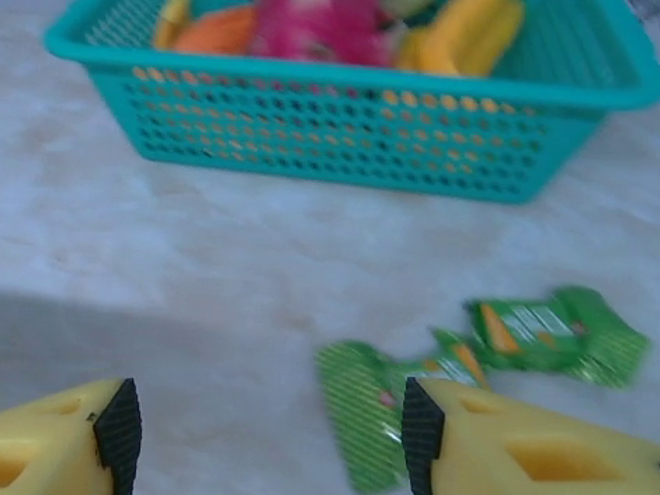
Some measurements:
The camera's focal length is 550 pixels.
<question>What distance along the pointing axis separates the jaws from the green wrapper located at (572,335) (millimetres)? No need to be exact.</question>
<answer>140</answer>
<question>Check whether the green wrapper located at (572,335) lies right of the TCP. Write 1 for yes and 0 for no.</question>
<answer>1</answer>
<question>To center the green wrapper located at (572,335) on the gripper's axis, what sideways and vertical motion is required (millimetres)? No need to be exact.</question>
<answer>147 right, then 103 down</answer>
